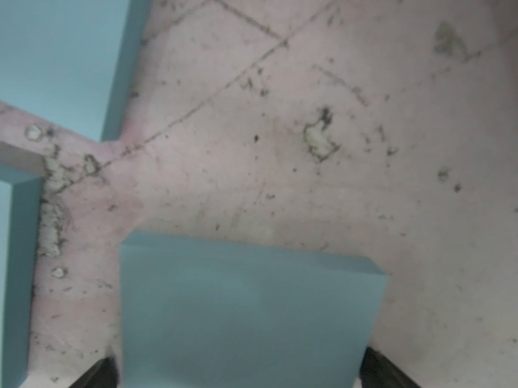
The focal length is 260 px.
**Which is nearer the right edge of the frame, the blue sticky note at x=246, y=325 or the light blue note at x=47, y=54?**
The blue sticky note.

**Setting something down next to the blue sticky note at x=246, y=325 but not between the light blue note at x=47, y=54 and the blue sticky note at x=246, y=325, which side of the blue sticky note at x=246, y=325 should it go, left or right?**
Right.

